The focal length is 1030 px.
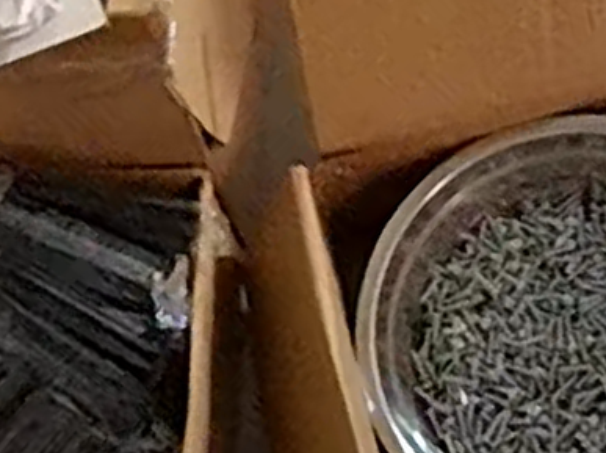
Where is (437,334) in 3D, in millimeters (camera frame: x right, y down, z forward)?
(84, 68, 642)

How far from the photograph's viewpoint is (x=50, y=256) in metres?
0.59

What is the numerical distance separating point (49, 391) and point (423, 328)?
22.7 cm

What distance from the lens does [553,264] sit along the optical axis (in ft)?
2.10

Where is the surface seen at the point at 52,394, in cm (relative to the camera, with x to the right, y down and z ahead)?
(-13.9, 9.3, 58.6)

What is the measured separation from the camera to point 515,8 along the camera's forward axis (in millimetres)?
617

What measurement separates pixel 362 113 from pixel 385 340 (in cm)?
14.0

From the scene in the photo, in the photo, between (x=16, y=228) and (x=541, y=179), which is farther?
(x=541, y=179)

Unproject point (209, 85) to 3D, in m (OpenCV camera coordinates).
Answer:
(-0.055, -0.083, 0.613)

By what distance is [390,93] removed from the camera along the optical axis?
0.63m

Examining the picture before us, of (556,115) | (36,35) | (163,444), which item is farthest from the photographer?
(556,115)

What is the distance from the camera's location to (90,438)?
0.58 meters

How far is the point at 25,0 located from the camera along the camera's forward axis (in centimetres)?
50.8

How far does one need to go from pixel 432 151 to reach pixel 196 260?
0.16 meters

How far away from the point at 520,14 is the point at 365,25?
94mm

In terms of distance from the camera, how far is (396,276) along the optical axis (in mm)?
636

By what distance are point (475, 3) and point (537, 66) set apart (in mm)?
54

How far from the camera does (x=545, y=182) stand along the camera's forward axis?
675mm

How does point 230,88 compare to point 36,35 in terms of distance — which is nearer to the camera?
point 36,35

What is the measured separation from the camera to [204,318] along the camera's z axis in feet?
1.93

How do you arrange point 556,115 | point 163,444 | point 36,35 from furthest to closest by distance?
point 556,115, point 163,444, point 36,35

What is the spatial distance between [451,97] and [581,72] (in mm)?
81
